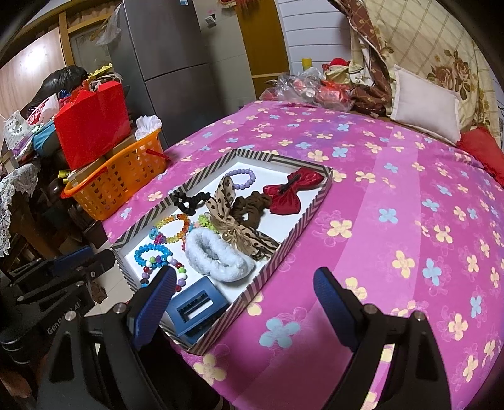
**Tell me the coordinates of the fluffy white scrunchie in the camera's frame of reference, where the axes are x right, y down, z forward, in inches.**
(-0.9, 2.1, 8.2)

